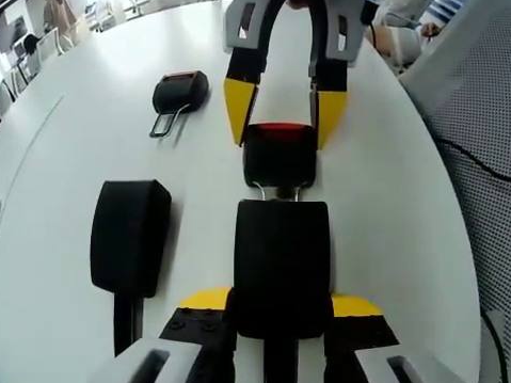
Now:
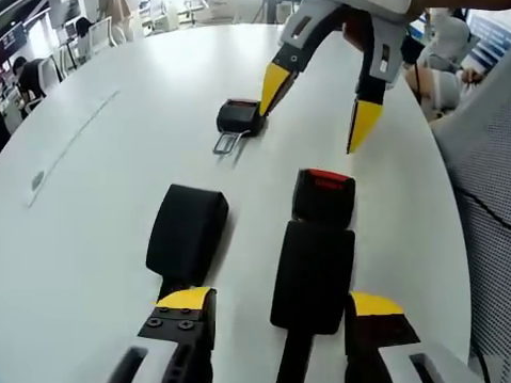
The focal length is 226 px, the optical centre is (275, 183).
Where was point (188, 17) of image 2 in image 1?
[135, 12]
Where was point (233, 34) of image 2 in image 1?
[177, 16]
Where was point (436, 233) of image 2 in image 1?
[423, 189]
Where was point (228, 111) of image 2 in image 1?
[164, 88]
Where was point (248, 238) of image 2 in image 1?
[198, 229]
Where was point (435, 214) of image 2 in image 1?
[418, 169]
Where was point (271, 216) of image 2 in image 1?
[221, 197]
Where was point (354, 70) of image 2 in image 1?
[305, 30]
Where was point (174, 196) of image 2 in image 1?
[108, 195]
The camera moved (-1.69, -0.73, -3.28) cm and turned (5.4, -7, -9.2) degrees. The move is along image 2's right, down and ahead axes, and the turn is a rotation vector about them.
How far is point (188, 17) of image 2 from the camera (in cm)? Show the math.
Same point in image 1: (135, 12)
Lens distortion: too large to triangulate
Depth ≈ 282.1 cm
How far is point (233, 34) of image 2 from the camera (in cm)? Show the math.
Same point in image 1: (177, 16)
Lens distortion: too large to triangulate
Depth ≈ 50.8 cm
